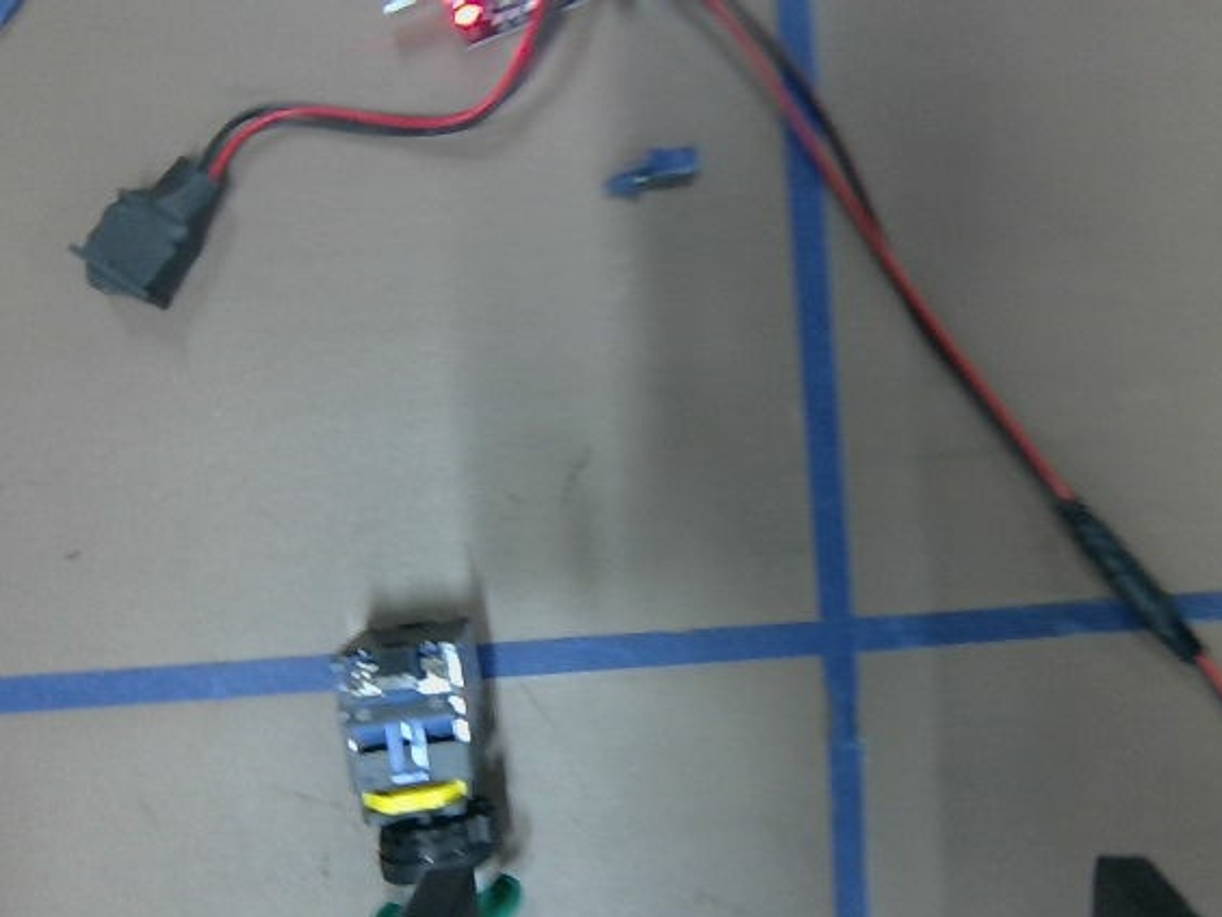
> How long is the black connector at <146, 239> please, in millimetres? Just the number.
38
